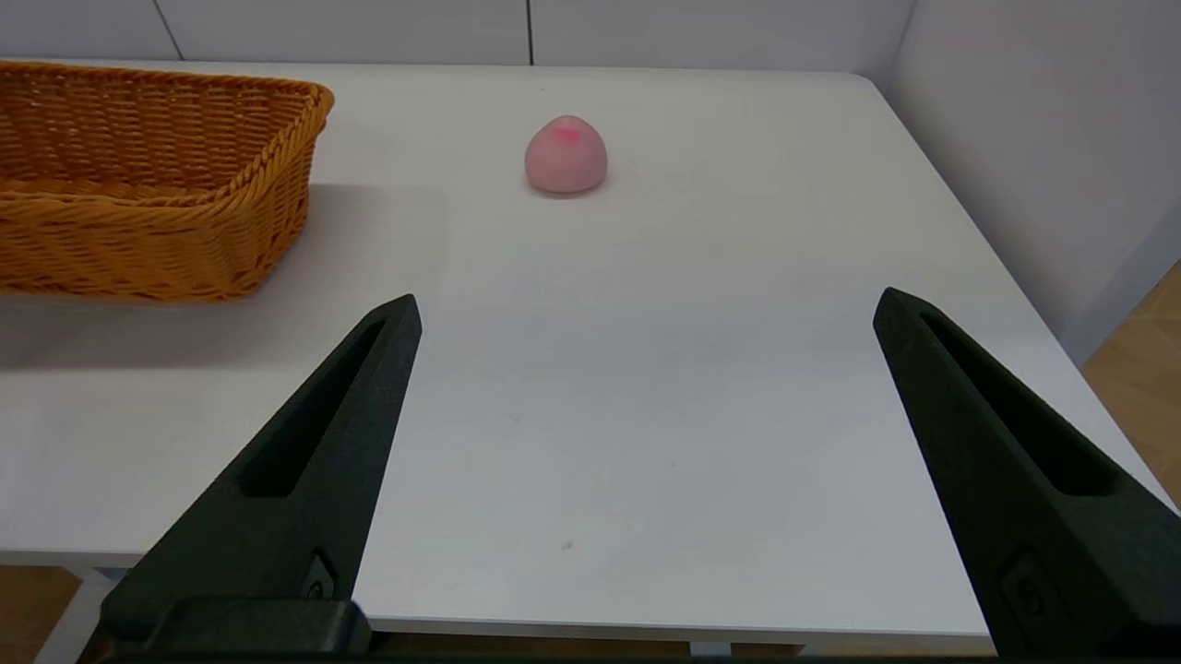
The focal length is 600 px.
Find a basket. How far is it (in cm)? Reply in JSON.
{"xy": [147, 175], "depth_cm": 46.9}
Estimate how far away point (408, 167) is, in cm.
50.8
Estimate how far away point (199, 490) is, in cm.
28.4
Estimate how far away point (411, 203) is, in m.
0.467
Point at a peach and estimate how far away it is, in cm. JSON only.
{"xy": [566, 154], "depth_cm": 45.2}
